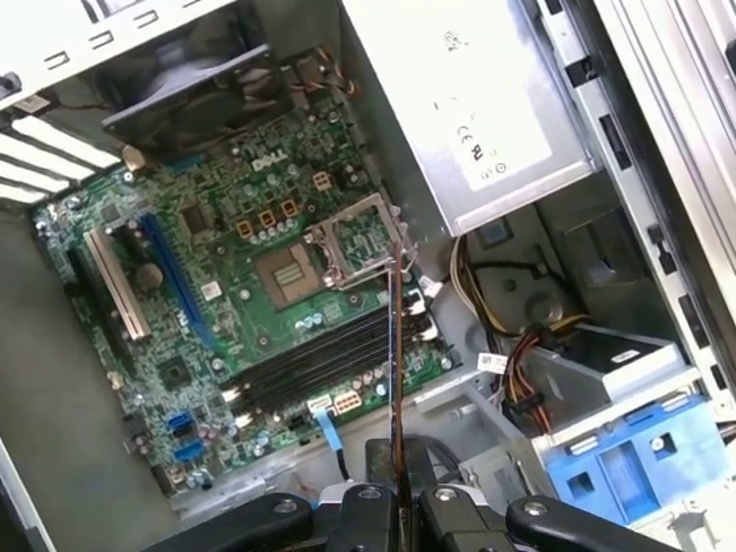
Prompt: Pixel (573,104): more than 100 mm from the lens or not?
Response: yes

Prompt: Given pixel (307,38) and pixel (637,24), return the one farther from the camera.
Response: pixel (637,24)

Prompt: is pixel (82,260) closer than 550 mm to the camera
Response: yes

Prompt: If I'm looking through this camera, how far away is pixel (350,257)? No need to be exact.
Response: approx. 390 mm

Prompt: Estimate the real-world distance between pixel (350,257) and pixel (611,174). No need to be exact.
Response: approx. 195 mm

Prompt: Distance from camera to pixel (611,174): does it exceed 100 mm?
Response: yes

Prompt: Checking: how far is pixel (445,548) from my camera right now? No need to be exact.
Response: approx. 93 mm

